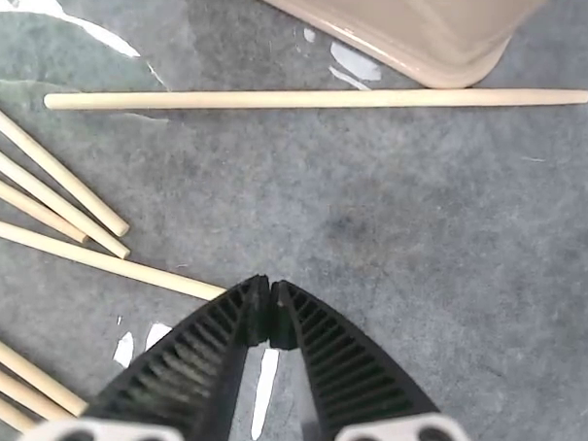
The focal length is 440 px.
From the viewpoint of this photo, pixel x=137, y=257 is 0.168 m away.
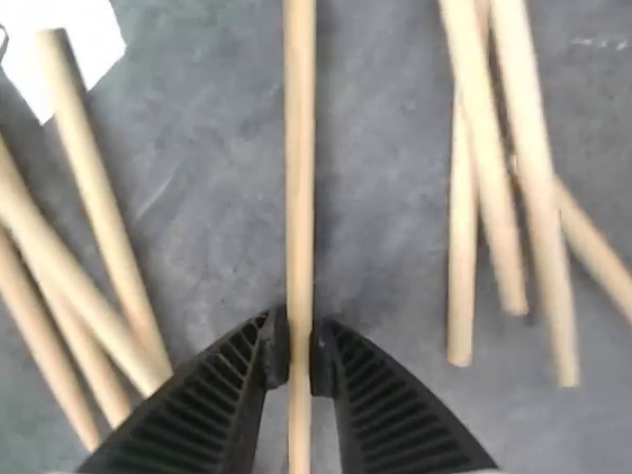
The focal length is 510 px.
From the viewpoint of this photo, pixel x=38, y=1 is 0.097 m away.
